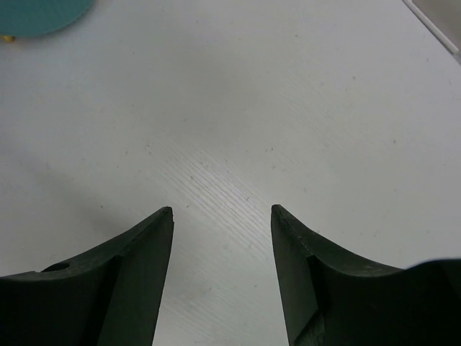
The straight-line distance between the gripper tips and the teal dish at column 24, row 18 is 235 mm.
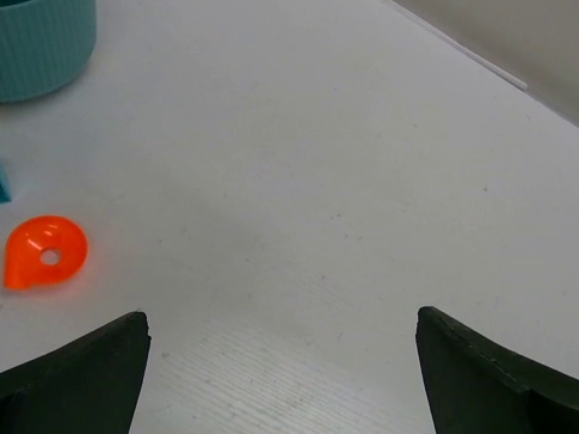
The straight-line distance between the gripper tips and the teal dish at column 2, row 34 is 260 mm.
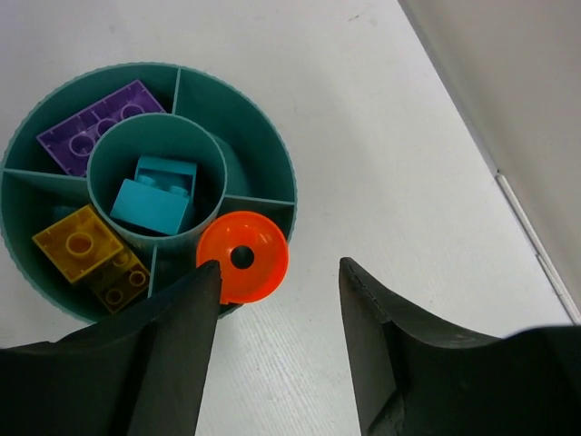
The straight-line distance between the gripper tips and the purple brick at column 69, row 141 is 139 mm.
